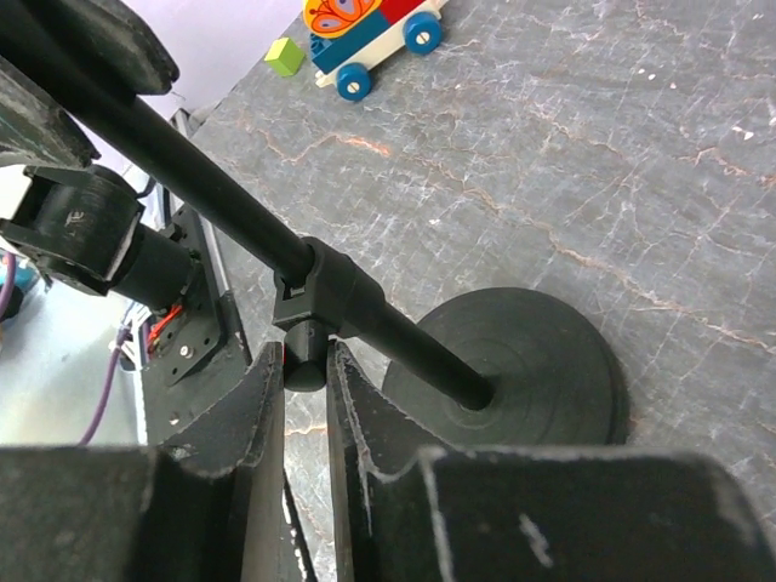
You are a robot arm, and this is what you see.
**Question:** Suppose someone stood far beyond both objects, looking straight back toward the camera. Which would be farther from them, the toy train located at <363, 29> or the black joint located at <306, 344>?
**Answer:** The black joint

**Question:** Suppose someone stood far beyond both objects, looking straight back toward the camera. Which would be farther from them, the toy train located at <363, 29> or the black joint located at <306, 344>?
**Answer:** The black joint

